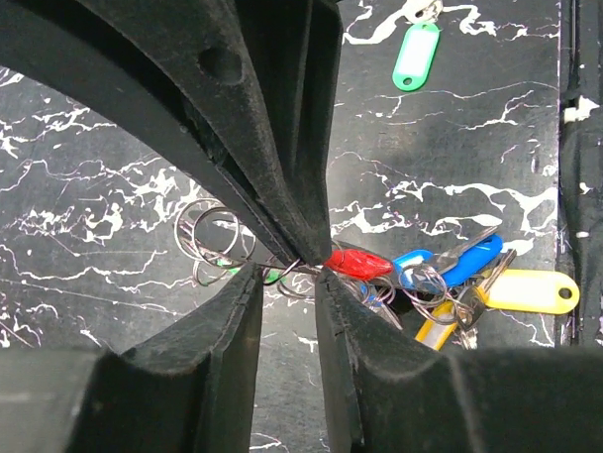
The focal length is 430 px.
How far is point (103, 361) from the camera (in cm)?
3.5
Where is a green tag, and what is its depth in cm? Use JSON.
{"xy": [417, 52], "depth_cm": 27.9}
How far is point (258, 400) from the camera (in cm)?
27.0
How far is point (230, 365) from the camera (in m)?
0.079
